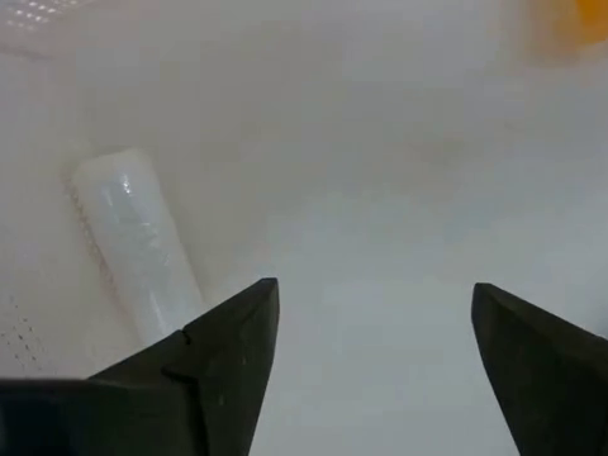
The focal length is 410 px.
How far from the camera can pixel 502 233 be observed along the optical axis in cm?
15.8

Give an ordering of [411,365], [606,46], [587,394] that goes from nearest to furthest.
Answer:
[587,394]
[606,46]
[411,365]

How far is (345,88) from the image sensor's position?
0.478 ft

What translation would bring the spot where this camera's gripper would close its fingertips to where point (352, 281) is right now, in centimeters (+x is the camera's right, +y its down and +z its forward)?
(-0.1, 0.2, 6.1)

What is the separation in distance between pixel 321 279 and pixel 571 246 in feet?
0.342

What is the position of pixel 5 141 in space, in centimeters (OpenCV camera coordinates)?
(-10.3, -3.0, 15.3)

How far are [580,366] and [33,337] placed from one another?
0.666 ft

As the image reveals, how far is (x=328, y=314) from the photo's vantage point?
0.571ft

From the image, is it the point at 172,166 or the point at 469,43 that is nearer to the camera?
the point at 469,43

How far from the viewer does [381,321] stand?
0.174m

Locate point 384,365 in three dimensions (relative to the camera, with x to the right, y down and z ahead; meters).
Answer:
(0.036, 0.062, 0.180)

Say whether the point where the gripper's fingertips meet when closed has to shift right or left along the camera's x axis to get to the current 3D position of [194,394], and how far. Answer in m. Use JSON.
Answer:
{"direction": "left", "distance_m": 0.037}

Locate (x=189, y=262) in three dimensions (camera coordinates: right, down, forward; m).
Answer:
(-0.046, 0.014, 0.170)

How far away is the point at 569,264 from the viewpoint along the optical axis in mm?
160

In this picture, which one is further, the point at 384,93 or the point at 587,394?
the point at 384,93

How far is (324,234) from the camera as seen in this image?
16.3 centimetres

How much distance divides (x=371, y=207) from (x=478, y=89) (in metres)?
0.058

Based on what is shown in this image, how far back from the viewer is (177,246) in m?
0.167

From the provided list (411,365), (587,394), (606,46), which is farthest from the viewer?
(411,365)

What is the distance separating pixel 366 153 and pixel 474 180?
0.043m

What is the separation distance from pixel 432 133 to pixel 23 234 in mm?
162

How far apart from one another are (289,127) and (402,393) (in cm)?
12.8

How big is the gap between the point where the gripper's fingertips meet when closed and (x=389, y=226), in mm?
58

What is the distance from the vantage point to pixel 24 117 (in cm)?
15.0

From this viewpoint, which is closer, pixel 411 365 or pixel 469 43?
pixel 469 43

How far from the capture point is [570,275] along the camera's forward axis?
0.529 feet

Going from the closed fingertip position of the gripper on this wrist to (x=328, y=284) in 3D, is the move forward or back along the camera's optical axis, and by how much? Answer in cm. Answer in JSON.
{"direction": "forward", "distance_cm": 6.2}
